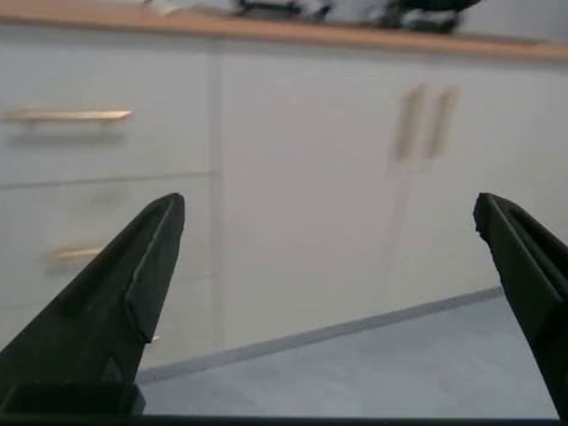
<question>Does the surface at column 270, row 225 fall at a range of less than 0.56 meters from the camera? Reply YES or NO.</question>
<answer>NO</answer>
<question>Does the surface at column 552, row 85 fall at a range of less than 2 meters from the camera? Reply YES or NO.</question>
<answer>YES</answer>
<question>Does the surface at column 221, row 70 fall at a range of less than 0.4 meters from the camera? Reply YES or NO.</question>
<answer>NO</answer>
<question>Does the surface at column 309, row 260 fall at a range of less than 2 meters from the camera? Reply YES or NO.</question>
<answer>YES</answer>
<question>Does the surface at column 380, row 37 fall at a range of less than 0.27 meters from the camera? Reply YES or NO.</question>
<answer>NO</answer>
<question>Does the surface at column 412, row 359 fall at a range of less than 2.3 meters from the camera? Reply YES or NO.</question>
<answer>YES</answer>
